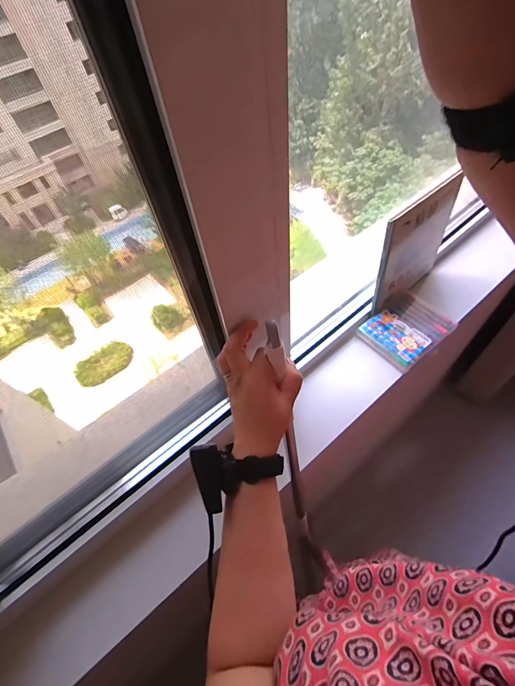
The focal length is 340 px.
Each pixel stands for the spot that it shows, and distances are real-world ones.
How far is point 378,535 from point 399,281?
180.7 centimetres

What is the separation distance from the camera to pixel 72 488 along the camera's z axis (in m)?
0.555

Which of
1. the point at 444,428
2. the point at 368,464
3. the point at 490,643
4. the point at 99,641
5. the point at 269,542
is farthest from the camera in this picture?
the point at 368,464

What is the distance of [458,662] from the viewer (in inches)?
8.54

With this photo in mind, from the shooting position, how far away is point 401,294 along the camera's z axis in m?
0.745

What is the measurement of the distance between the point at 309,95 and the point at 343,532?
2.164 meters

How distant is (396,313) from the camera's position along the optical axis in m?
0.737

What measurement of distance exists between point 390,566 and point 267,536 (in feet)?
0.451

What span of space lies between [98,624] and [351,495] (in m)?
1.716

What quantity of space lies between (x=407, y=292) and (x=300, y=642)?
0.662 meters

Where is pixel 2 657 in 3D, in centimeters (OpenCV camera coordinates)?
(-36.4, 44.8, 47.8)

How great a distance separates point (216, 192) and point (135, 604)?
2.388 ft

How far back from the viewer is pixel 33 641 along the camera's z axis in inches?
20.17

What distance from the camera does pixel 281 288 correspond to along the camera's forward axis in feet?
1.426

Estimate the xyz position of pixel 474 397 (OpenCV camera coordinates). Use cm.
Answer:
(95.9, 23.9, 147.8)

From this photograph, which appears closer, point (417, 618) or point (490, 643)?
point (490, 643)

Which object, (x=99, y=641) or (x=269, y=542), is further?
(x=99, y=641)

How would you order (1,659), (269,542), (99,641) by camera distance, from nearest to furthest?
(269,542) → (1,659) → (99,641)

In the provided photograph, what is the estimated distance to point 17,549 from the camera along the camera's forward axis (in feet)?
1.624

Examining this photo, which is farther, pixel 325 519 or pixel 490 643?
pixel 325 519

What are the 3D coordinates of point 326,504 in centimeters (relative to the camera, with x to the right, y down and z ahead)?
(41.9, 98.4, 204.2)

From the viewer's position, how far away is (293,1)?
1.681 ft

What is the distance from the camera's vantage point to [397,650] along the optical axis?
0.841 ft
